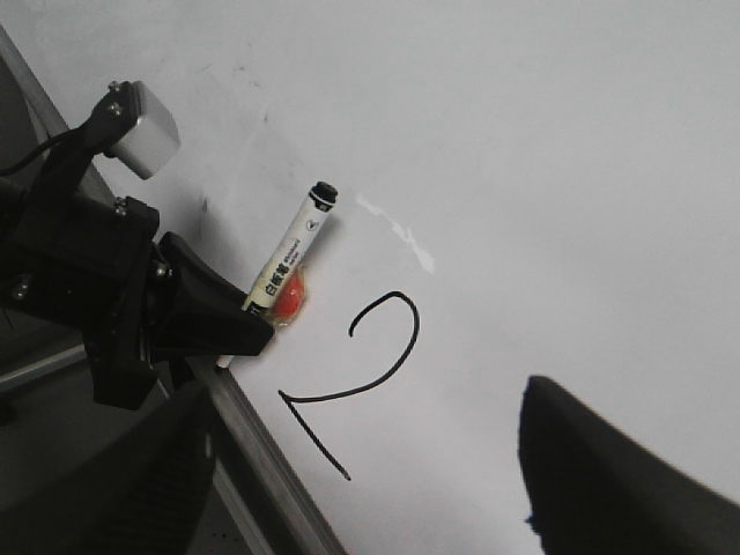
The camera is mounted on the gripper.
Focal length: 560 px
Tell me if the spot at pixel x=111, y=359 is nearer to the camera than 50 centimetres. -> Yes.
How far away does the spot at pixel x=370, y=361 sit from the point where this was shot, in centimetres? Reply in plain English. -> About 30.5 centimetres.
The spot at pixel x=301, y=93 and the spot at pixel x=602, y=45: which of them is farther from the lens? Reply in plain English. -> It would be the spot at pixel x=301, y=93.
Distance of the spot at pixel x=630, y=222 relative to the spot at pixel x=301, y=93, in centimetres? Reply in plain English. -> Close to 22.1 centimetres.
